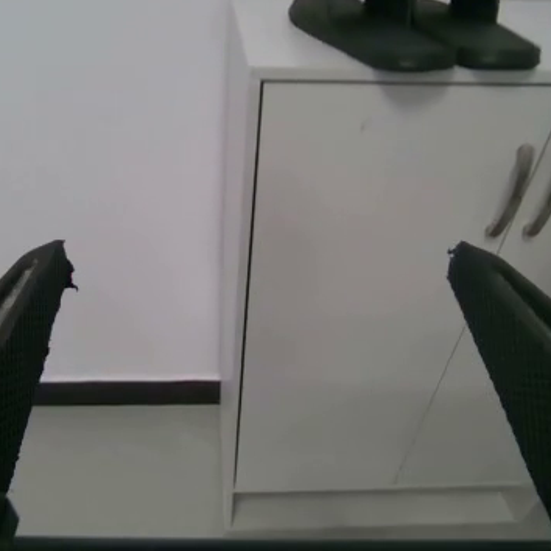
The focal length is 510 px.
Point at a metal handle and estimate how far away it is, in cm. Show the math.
Location: (525, 153)
Edges: (495, 237), (531, 145)
Size in pixels = sqrt((531 - 495)^2 + (237 - 145)^2) = 99 px
True size ≈ 8.7 cm
Depth = focal length * true size / size in pixels = 510 * 8.7 / 99 = 44.8 cm
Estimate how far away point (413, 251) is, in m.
0.480
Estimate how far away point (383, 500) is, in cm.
89.6
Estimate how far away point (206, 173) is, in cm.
71.9
